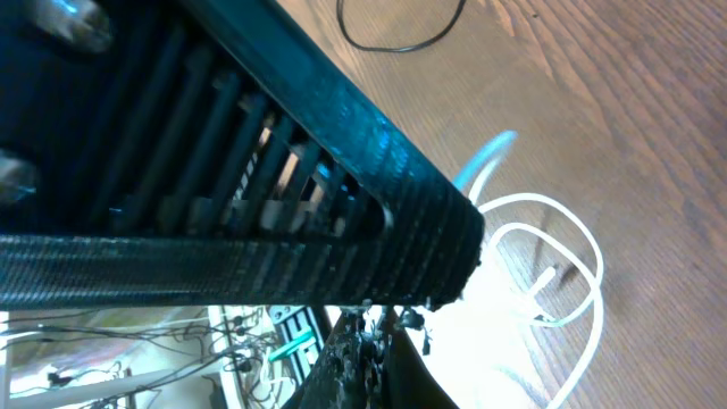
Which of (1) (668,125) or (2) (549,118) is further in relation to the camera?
(2) (549,118)

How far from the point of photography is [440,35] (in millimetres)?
472

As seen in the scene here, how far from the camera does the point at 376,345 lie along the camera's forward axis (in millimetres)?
71

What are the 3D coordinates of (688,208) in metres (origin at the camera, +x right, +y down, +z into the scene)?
(0.278, 0.005, 0.309)

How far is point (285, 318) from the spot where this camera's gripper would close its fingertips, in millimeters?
438

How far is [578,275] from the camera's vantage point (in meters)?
0.344

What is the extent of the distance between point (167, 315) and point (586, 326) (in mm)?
2028

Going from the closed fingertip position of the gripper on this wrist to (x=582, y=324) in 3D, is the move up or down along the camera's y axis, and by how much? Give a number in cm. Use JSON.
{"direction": "down", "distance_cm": 7.7}

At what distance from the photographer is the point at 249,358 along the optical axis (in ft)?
5.426

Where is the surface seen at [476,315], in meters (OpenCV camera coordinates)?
(0.123, 0.119, 0.388)

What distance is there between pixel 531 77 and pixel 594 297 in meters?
0.234

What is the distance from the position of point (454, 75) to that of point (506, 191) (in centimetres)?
16.0

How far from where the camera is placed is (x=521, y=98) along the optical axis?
0.402 meters

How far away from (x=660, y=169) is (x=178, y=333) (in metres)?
2.204

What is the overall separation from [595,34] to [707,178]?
0.567 ft

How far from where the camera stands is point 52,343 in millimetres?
1726

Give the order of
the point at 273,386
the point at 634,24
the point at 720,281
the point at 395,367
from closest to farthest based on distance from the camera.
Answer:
the point at 395,367
the point at 720,281
the point at 634,24
the point at 273,386

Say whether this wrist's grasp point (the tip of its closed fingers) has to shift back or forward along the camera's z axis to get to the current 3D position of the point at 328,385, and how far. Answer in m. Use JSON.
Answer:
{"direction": "back", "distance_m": 0.035}

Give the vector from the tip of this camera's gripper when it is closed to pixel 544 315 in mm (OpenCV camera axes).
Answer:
(179, 74, 259)

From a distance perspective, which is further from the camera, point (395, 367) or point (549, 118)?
point (549, 118)

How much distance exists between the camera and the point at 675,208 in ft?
1.029

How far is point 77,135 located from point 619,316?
39.6cm

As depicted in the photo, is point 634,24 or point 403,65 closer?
point 634,24

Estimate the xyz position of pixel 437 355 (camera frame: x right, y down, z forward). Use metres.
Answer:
(0.086, 0.167, 0.403)

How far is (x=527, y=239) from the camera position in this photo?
1.227ft

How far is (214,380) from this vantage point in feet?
5.863

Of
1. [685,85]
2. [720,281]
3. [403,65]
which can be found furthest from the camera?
[403,65]
